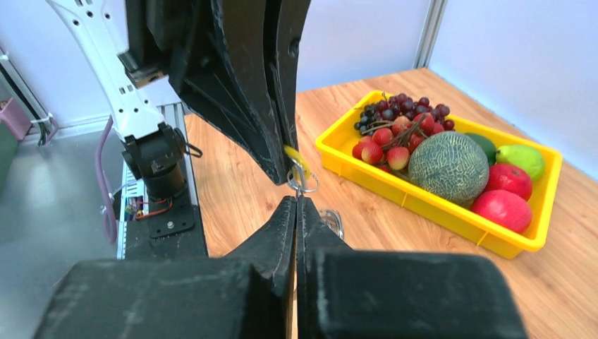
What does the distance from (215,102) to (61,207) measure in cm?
53.1

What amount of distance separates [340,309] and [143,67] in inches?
6.35

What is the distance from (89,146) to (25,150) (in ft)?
0.434

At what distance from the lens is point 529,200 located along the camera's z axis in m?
0.491

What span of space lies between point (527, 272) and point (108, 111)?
2.909 feet

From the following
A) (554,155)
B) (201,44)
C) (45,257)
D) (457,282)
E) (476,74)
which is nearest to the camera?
(457,282)

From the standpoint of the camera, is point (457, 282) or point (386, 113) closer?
point (457, 282)

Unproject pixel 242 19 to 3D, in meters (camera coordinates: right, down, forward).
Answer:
(-0.019, -0.052, 0.106)

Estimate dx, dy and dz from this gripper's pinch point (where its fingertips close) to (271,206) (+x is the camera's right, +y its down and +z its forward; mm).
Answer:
(-38, 50, 381)

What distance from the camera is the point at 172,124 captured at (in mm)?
707

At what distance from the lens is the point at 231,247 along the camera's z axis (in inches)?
18.59

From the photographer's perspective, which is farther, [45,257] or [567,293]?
[45,257]

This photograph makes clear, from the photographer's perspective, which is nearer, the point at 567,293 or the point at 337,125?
the point at 567,293

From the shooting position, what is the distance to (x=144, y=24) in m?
0.129

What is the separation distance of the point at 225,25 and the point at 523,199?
539mm

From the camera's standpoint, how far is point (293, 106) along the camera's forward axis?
0.516 ft

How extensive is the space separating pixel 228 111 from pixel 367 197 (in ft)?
1.379

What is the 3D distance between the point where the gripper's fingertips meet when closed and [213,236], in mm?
374

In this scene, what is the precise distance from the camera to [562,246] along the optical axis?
18.32 inches

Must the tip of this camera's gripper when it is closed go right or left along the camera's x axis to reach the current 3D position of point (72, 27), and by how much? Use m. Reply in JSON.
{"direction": "left", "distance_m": 0.253}

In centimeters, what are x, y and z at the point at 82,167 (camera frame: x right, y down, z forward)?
(-42.9, -0.2, 60.3)

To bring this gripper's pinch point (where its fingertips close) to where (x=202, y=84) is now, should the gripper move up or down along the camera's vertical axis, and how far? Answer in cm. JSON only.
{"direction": "up", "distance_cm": 6.1}

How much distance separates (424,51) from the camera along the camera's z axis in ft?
2.984

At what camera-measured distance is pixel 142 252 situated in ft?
1.514

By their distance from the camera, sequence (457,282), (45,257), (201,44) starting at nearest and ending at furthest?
(457,282) < (201,44) < (45,257)

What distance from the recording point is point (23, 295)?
1.366 ft

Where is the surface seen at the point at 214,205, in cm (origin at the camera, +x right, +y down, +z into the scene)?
(-14.5, 6.6, 53.4)
